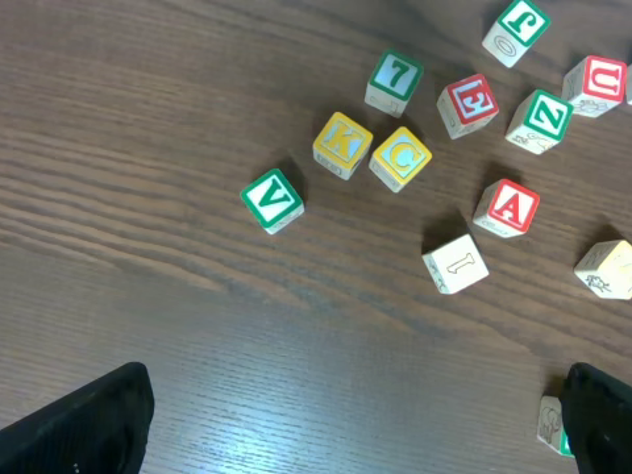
Query: depth of the spot at (344, 102)
Give it in metres.
Result: 0.316 m
Query: depth of the spot at (543, 212)
Give it in metres.
Result: 0.303 m
Query: depth of the spot at (340, 171)
Give it in metres.
Result: 0.293 m
Query: depth of the spot at (279, 41)
Give it in metres.
Result: 0.322 m
Query: depth of the spot at (159, 279)
Give it in metres.
Result: 0.304 m
Query: depth of the spot at (545, 54)
Give it in metres.
Result: 0.316 m
